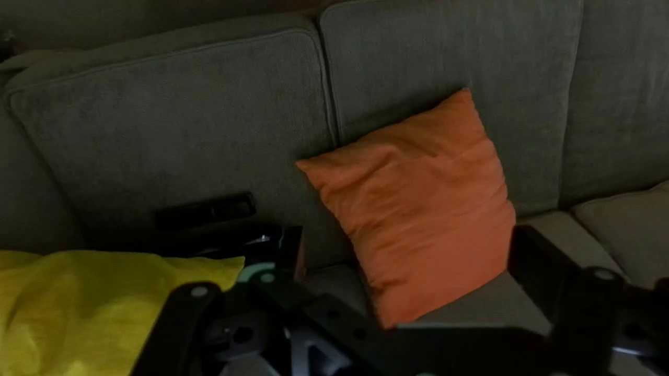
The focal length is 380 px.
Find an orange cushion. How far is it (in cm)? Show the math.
Position in the image: (423, 209)
Edge pixels: (383, 127), (458, 298)
Apparent size = √((458 − 383)² + (298 − 127)²) = 187 px
True size ≈ 42.1 cm
Depth = focal length × true size / apparent size = 380 × 42.1 / 187 = 85.6 cm
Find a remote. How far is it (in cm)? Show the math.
Position in the image: (230, 208)
Edge pixels: (156, 222), (254, 203)
Apparent size = √((254 − 156)² + (222 − 203)²) = 100 px
True size ≈ 20.3 cm
Depth = focal length × true size / apparent size = 380 × 20.3 / 100 = 77.1 cm
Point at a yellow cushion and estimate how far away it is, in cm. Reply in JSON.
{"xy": [94, 313], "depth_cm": 55.3}
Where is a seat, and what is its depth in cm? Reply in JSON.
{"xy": [182, 115], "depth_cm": 71.2}
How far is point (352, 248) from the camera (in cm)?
94.0
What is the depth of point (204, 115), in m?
0.720
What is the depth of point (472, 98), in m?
0.846
